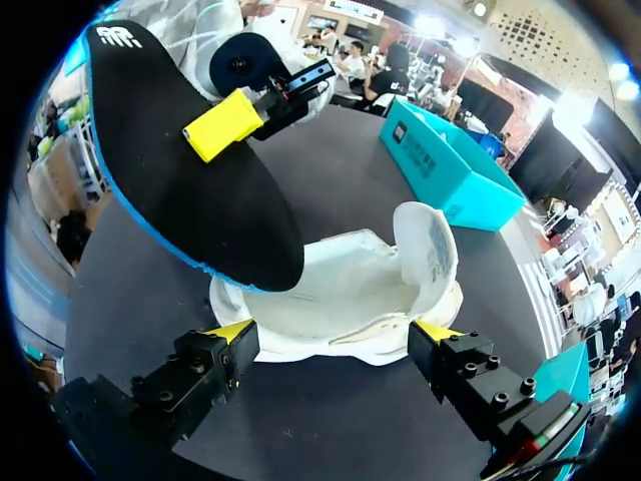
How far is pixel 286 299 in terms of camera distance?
0.19 metres

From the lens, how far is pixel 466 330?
27.1cm

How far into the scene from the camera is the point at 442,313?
20.8cm

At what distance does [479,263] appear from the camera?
1.234ft

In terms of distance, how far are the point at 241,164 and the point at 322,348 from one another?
127mm

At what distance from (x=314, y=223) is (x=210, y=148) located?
0.762 feet

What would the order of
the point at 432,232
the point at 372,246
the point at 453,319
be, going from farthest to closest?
the point at 453,319 > the point at 372,246 > the point at 432,232

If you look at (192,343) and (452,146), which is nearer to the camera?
(192,343)

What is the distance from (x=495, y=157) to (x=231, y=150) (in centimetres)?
342.8

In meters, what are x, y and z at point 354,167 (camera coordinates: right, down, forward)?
(0.041, -0.168, 0.430)

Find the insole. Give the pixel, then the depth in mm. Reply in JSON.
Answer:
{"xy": [190, 190], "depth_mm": 69}

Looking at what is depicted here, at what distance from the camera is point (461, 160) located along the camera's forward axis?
30.6cm

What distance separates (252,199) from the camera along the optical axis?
10.8 centimetres

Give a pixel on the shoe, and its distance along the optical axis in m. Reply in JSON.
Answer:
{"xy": [351, 292], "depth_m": 0.204}

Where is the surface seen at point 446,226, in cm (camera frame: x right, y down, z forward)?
(6.4, -1.1, 10.9)

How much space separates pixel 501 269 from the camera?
0.40 m

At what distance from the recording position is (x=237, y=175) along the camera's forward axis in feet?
0.33

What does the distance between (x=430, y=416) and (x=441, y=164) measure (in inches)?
16.69

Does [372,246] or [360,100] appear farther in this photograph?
[360,100]
